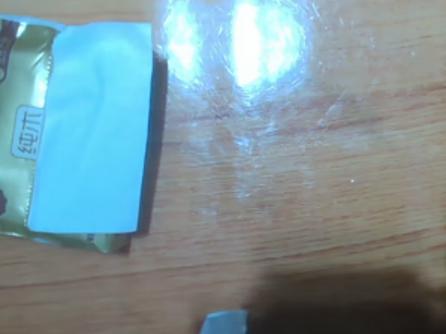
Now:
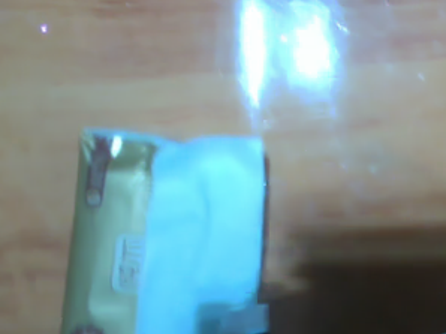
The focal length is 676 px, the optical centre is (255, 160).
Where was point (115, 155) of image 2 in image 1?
[19, 36]
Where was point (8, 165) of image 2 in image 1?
out of view
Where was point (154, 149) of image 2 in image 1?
[55, 32]
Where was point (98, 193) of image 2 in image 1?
[2, 70]
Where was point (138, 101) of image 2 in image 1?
[50, 4]
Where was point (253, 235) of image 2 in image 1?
[140, 111]
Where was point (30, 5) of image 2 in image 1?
out of view
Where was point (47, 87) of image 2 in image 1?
out of view
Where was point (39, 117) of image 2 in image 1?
out of view
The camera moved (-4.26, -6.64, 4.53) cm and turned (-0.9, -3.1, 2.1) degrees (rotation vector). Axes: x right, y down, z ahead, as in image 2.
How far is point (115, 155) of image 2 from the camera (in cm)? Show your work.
In image 1: (19, 36)
Lens distortion: small
With the camera's turn undone = (19, 36) rotated by (0.9, 3.1, -2.1) degrees = (54, 35)
Shift in y = 35 - 155 = -120 px
Pixels from centre = 35 - 160 = -125 px
Depth = (focal length * move down - pixels from centre * move ahead) / shift = (676 * (-6.64) - (-125) * 4.53) / (-120) = (-4488.64 - (-566.25)) / (-120) = -3922.39 / (-120) = 32.7 cm
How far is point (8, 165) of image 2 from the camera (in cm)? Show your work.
In image 1: out of view, so can't triangulate
Depth by eye ~ 39.2 cm
